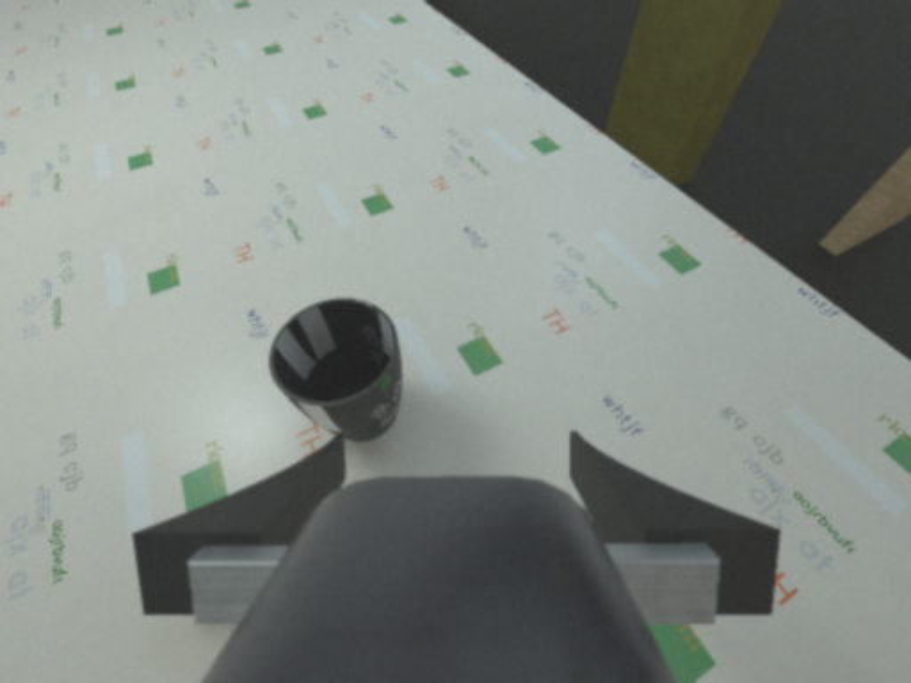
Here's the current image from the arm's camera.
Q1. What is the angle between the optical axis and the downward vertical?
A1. 34 degrees

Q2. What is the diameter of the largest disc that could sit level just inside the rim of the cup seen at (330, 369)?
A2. 5 cm

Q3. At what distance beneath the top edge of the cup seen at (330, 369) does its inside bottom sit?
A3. 7 cm

